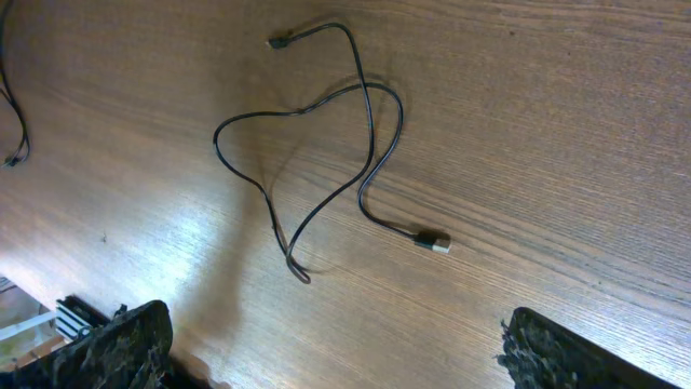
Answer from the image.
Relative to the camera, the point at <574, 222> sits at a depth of 25.5 cm.
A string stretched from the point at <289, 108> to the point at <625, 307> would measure 31.8 cm.
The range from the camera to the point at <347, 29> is 30.5 cm.
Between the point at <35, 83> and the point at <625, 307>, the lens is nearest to the point at <625, 307>.
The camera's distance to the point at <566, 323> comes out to 26.7 cm.
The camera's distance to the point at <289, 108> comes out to 34.4 cm.
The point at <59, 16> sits 47.9 cm from the camera.
